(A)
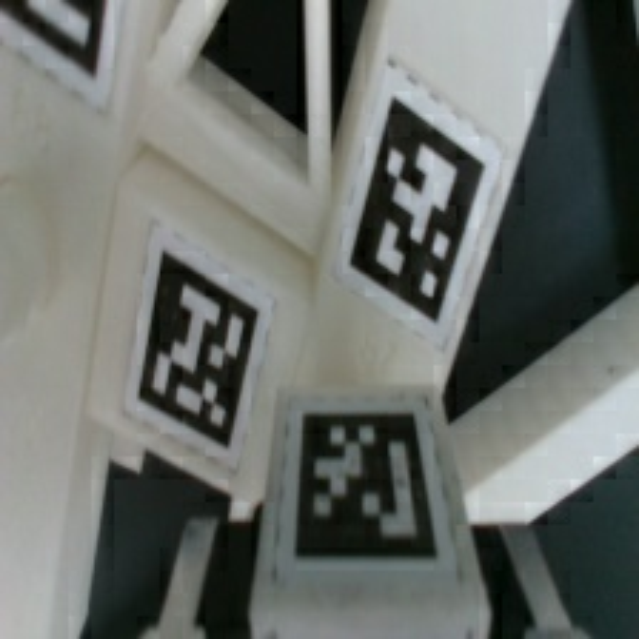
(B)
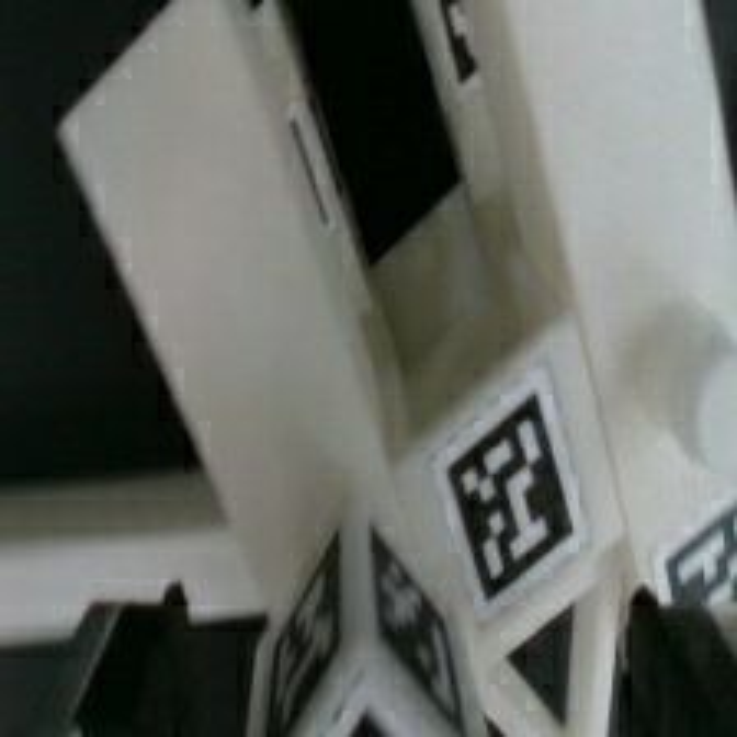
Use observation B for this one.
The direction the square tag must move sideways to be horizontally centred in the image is left.
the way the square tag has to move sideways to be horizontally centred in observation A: right.
